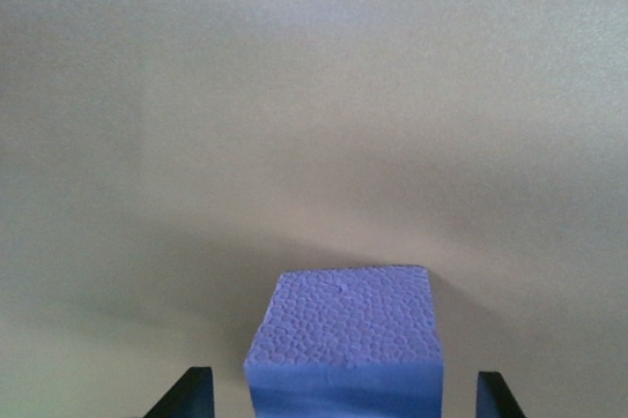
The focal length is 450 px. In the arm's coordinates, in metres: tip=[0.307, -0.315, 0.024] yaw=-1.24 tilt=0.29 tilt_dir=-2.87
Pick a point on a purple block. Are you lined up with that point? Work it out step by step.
Purple block: at (348, 375)
Going straight down, the gripper lands at: (345, 393)
Offset right in the image ≈ 0.003 m
Offset up in the image ≈ 0.027 m
Image right, in the arm's axes = (cos(yaw), sin(yaw)) = (cos(-1.24), sin(-1.24)) = (0.325, -0.946)
Image up, in the arm's axes = (-sin(yaw), cos(yaw)) = (0.946, 0.325)
Move = offset right × image right + offset up × image up = 0.003 × (0.325, -0.946) + 0.027 × (0.946, 0.325) = (0.027, 0.006) m
Goal = tip + move = (0.307, -0.315) + (0.027, 0.006) = (0.334, -0.309) m
Length of the move = √(0.027² + 0.006²) = 0.028 m
Lined up (within 0.02 m)? 0.028 ≥ 0.02, so no
